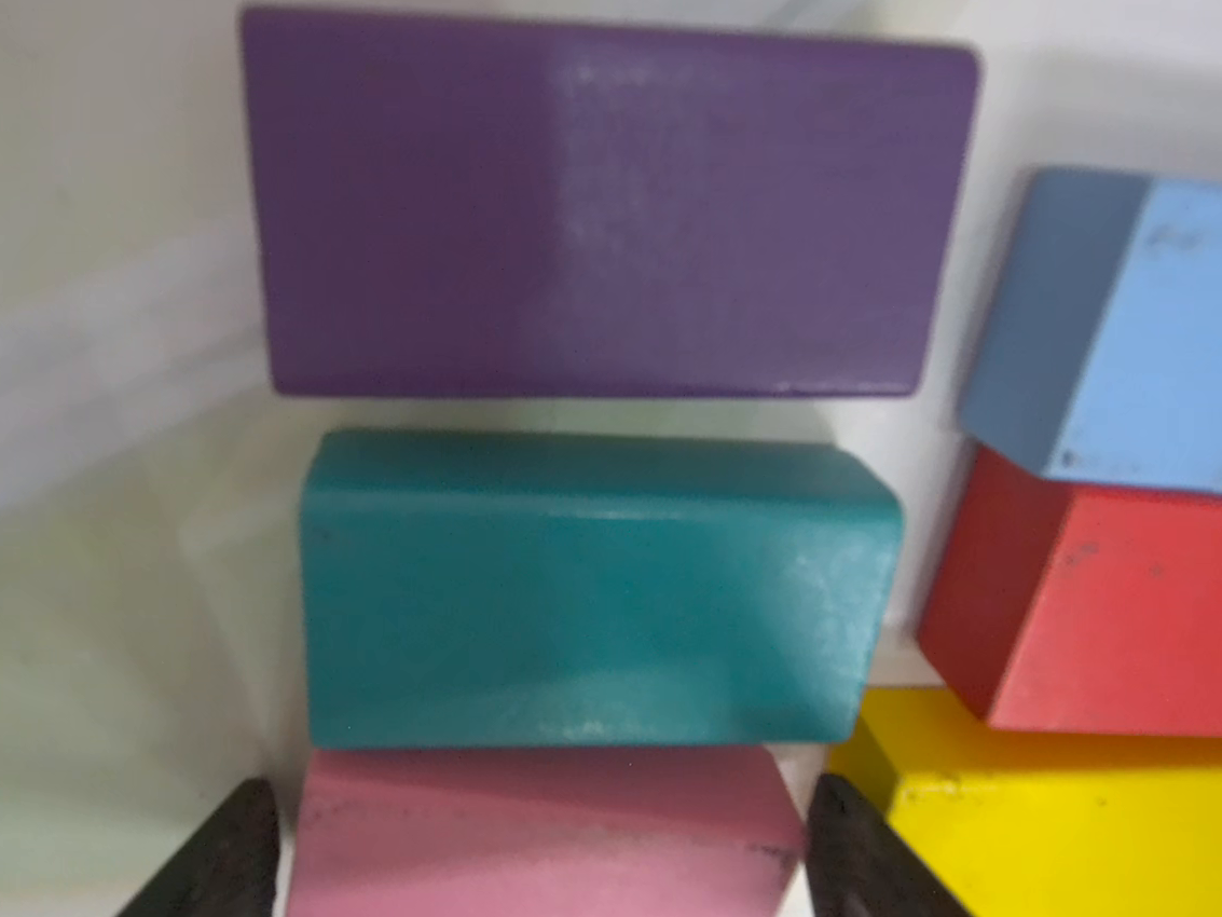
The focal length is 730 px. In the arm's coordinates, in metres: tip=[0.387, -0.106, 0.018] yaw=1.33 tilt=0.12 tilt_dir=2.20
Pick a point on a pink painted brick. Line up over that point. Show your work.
Pink painted brick: pixel (522, 891)
Spot straight below the gripper: (551, 823)
Error right in the image ~ -0.004 m
Error up in the image ~ 0.002 m
Image right, in the arm's axes = (cos(yaw), sin(yaw)) = (cos(1.33), sin(1.33)) = (0.238, 0.971)
Image up, in the arm's axes = (-sin(yaw), cos(yaw)) = (-0.971, 0.238)
Move = error right * image right + error up * image up = -0.004 * (0.238, 0.971) + 0.002 * (-0.971, 0.238) = (-0.003, -0.003) m
Target = tip + move = (0.387, -0.106) + (-0.003, -0.003) = (0.384, -0.109) m
Length of the move = sqrt((-0.003)**2 + (-0.003)**2) = 0.004 m
Lined up already (within 0.02 m)? 0.004 < 0.02, so yes
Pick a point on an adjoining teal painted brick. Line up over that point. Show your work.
Adjoining teal painted brick: pixel (589, 593)
Spot straight below the gripper: (551, 823)
Error right in the image ~ 0.004 m
Error up in the image ~ 0.039 m
Image right, in the arm's axes = (cos(yaw), sin(yaw)) = (cos(1.33), sin(1.33)) = (0.238, 0.971)
Image up, in the arm's axes = (-sin(yaw), cos(yaw)) = (-0.971, 0.238)
Move = error right * image right + error up * image up = 0.004 * (0.238, 0.971) + 0.039 * (-0.971, 0.238) = (-0.037, 0.013) m
Target = tip + move = (0.387, -0.106) + (-0.037, 0.013) = (0.350, -0.093) m
Length of the move = sqrt((-0.037)**2 + 0.013**2) = 0.039 m
Lined up already (within 0.02 m)? 0.039 >= 0.02, so no
